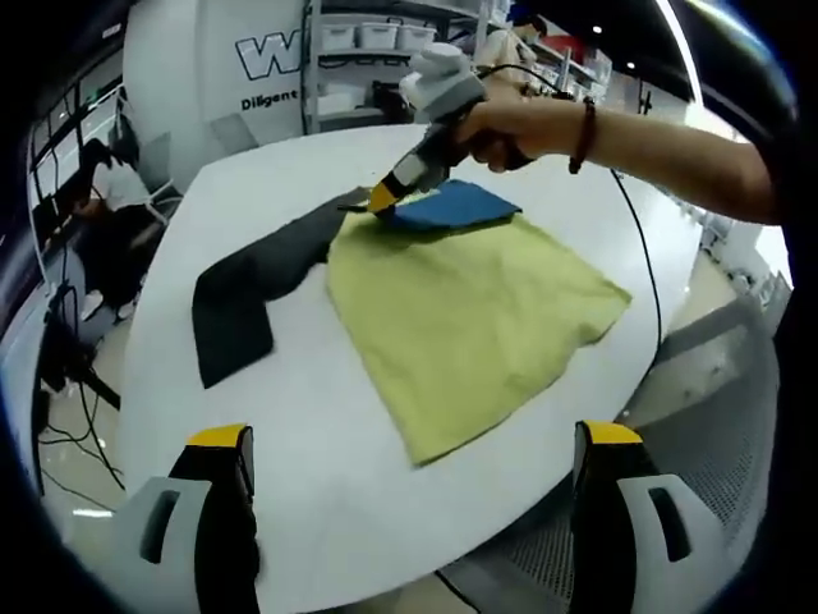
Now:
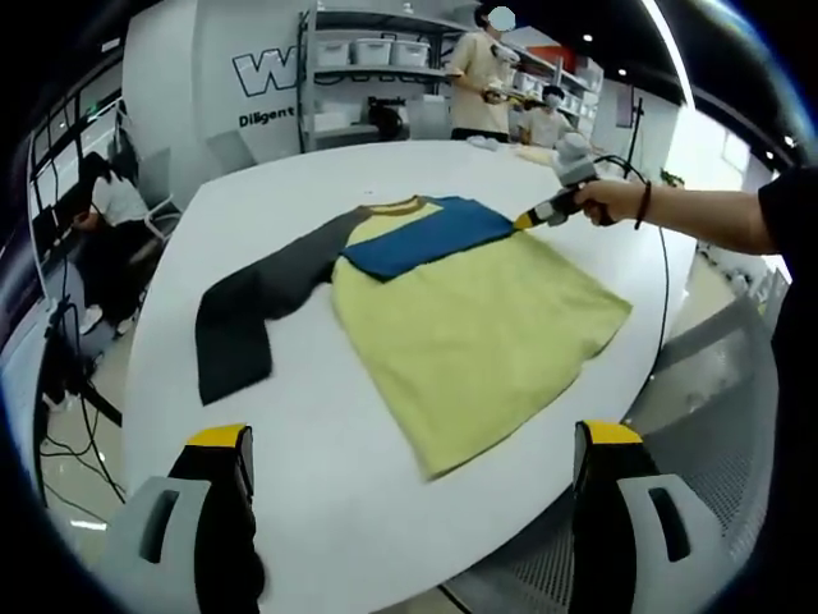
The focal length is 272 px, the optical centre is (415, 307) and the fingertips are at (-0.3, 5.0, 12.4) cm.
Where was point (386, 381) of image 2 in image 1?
[377, 365]
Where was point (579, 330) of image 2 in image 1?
[575, 317]
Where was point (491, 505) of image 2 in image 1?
[482, 494]
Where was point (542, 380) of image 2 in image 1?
[536, 366]
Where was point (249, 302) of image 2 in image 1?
[244, 284]
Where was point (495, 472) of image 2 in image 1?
[485, 460]
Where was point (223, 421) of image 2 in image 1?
[223, 413]
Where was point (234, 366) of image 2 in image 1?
[232, 348]
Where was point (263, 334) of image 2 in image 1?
[263, 314]
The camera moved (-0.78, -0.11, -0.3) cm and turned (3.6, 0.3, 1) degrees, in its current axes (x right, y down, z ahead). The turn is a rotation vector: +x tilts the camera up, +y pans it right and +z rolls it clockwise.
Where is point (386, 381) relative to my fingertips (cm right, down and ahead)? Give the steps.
Match in image 1: (377, 365)
Lens distortion: small
Corrected for the turn = (377, 365) rotated by (-3.6, -0.3, -1) degrees = (376, 384)
Shift in x = 376 - 386 = -10 px
Pixels from centre = 376 - 415 = -39 px
Depth = (focal length · move right - pixels from centre · move ahead) / shift = (272 · (-0.78) - (-39) · (-0.3)) / (-10) = (-212.16 - 11.7) / (-10) = -223.86 / (-10) = 22.4 cm
Right of the camera ≈ -2.4 cm
Down from the camera ≈ 6.3 cm
Offset = (right, down, depth) - fingertips = (-2.4, 6.3, 22.4) - (-0.3, 5.0, 12.4) = (-2.1, 1.3, 10.0) cm
Between the fingers? no
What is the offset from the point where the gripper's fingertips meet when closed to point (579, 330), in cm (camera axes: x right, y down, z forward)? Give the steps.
Match in image 1: (575, 317)
Lens distortion: too large to triangulate
Depth ≈ 28.3 cm
Right of the camera ≈ 19.7 cm
Down from the camera ≈ 2.8 cm
Offset = (right, down, depth) - fingertips = (19.7, 2.8, 28.3) - (-0.3, 5.0, 12.4) = (20.0, -2.2, 15.9) cm
Between the fingers? no
